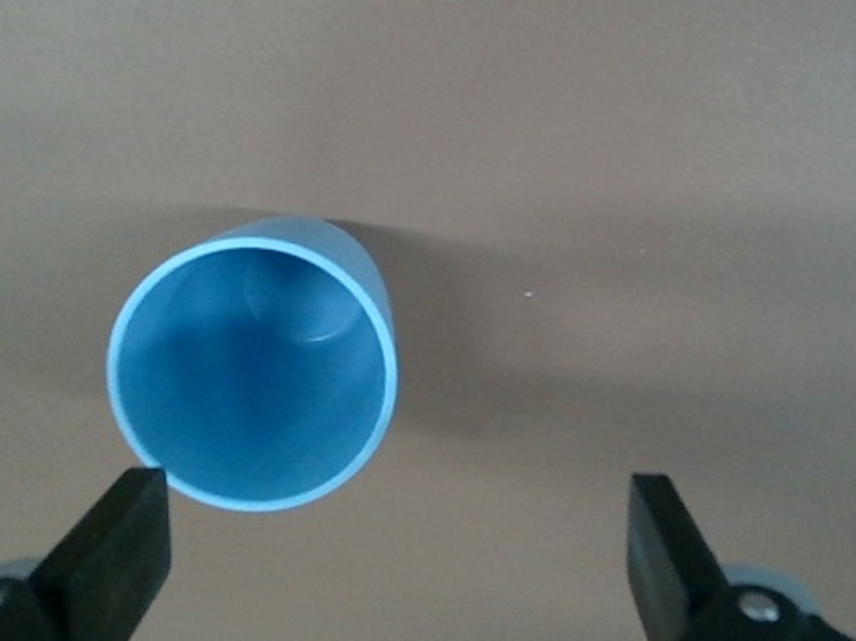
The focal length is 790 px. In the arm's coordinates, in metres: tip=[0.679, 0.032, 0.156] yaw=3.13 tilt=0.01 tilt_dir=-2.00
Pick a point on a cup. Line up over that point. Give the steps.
Cup: pixel (252, 364)
Going straight down, the gripper lands at: (425, 311)
Gap right in the picture ≈ -0.064 m
Gap up in the picture ≈ -0.012 m
Picture right, in the arm's axes = (cos(yaw), sin(yaw)) = (cos(3.13), sin(3.13)) = (-1.000, 0.012)
Picture up, in the arm's axes = (-sin(yaw), cos(yaw)) = (-0.012, -1.000)
Move = gap right × picture right + gap up × picture up = -0.064 × (-1.000, 0.012) + (-0.012) × (-0.012, -1.000) = (0.064, 0.011) m
Target = tip + move = (0.679, 0.032) + (0.064, 0.011) = (0.743, 0.043) m
Distance to move = √(0.064² + 0.011²) = 0.065 m
Lined up already (within 0.02 m)? 0.065 ≥ 0.02, so no
